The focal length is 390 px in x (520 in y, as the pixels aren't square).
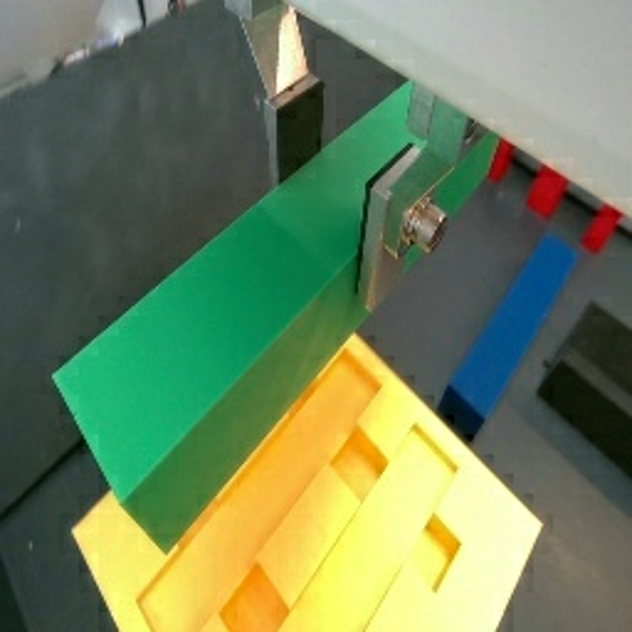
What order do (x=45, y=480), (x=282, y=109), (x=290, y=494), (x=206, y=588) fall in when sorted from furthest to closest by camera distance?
(x=45, y=480), (x=290, y=494), (x=206, y=588), (x=282, y=109)

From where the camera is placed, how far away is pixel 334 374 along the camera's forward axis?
0.33 metres

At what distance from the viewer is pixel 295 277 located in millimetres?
140

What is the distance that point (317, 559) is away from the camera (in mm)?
256

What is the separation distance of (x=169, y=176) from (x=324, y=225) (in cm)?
27.1

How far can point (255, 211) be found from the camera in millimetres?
154

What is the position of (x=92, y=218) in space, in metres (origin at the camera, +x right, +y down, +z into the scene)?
(-0.189, -0.066, 0.337)

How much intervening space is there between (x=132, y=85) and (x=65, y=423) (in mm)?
233

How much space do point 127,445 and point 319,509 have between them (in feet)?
0.61

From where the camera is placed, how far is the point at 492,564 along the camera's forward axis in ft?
0.83

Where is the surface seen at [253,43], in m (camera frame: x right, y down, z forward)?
(-0.020, -0.075, 0.139)

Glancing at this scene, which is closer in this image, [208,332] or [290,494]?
[208,332]

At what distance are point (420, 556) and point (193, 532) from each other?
0.541ft

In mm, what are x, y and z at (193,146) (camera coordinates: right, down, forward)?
(-114, -128, 383)

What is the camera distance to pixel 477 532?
10.38 inches

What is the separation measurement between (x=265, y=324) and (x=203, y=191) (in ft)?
0.96

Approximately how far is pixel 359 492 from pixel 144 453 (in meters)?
0.22

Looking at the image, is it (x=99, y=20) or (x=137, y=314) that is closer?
(x=137, y=314)

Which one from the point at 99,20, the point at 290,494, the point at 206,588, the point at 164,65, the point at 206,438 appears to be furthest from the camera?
the point at 99,20

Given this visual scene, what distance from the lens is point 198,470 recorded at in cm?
12.5

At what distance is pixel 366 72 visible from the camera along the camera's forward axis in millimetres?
501

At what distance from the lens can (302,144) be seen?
0.16 metres

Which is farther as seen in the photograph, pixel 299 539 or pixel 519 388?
pixel 519 388
